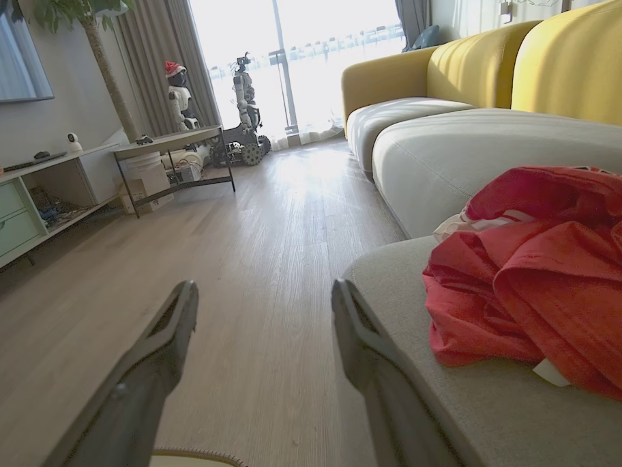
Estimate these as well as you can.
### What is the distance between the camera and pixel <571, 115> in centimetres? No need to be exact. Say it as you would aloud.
One hundred sixteen centimetres

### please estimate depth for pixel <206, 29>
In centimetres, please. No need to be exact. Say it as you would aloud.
Three hundred forty centimetres

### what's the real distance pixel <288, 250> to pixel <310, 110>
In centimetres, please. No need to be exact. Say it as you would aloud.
Two hundred eighty centimetres

